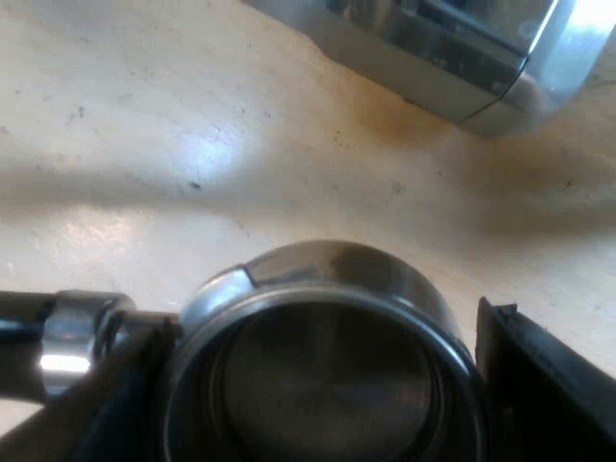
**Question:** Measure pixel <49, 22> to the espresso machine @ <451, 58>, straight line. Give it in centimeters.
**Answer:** Just about 15.4 cm.

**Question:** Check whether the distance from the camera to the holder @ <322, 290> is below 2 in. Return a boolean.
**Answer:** false

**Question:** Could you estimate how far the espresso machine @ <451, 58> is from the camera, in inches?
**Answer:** The camera is 7.1 in from the espresso machine @ <451, 58>.

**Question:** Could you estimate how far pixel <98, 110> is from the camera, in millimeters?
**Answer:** That's 237 mm.

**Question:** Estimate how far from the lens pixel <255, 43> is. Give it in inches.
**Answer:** Estimated at 9.2 in.

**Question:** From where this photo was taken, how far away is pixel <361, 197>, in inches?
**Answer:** About 9.8 in from the camera.

